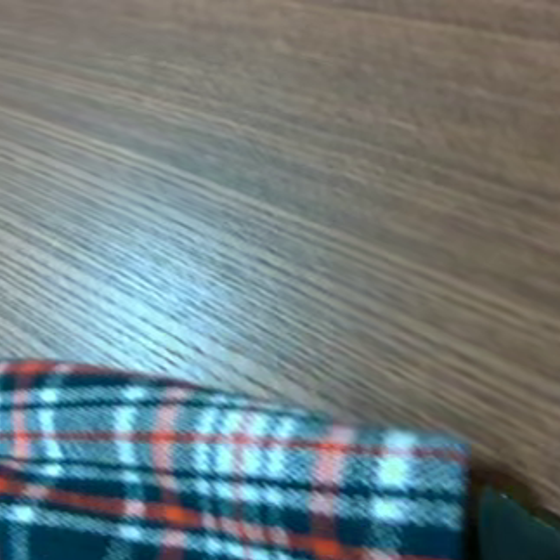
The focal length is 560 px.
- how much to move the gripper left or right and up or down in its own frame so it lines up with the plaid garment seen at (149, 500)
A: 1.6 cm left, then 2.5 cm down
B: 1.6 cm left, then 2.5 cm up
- A
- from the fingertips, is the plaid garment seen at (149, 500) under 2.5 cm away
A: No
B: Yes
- A
